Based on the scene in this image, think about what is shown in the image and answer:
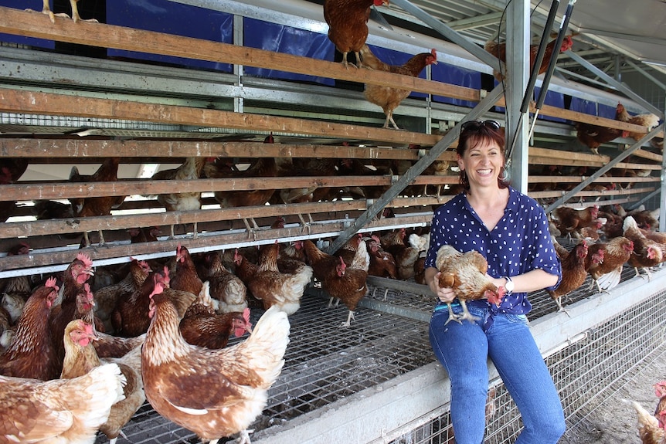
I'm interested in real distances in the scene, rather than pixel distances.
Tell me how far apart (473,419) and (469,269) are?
600 millimetres

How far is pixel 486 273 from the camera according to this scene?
203 cm

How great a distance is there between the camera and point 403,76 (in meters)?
2.29

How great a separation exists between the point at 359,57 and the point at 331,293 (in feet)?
5.96

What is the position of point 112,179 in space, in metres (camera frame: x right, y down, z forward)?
(-1.57, -0.30, 3.21)

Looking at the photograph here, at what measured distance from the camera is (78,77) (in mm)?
2266

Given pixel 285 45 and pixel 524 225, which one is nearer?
pixel 524 225

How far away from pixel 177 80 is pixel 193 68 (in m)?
0.24

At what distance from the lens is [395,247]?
457 cm

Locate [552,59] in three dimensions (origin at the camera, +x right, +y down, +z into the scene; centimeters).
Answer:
(112, -82, 230)

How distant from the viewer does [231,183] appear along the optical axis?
8.52 feet

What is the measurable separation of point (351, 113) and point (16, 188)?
9.55 feet

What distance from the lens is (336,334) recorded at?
2.78 metres

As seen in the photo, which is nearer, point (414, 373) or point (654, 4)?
point (414, 373)

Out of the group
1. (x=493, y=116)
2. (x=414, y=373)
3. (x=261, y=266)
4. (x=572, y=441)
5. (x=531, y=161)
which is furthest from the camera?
(x=493, y=116)

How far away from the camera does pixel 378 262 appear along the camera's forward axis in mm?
4113

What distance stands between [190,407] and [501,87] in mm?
2224

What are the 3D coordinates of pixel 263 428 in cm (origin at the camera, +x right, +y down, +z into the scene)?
(-26, 77, 169)

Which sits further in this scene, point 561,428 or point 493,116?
point 493,116

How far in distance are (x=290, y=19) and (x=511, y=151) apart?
1.75 metres

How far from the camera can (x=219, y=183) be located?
2.56 m

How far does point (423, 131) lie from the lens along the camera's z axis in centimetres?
443

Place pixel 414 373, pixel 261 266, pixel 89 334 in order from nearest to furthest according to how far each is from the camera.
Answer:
pixel 89 334 < pixel 414 373 < pixel 261 266
